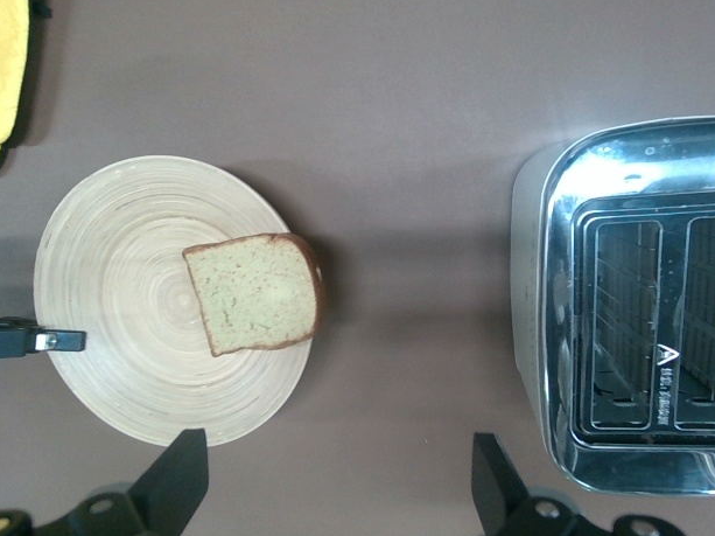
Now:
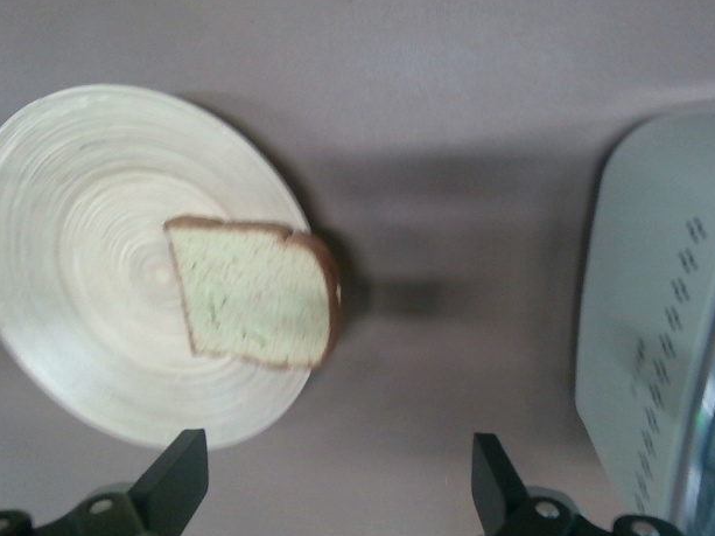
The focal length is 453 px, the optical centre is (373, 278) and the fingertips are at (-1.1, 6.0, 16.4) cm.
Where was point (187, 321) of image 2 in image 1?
[206, 329]
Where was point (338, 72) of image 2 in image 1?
[330, 131]
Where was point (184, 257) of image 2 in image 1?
[200, 275]
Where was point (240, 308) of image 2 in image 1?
[247, 305]
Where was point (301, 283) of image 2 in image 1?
[289, 269]
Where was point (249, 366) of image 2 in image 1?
[260, 356]
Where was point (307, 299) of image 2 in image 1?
[296, 281]
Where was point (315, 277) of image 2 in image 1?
[299, 260]
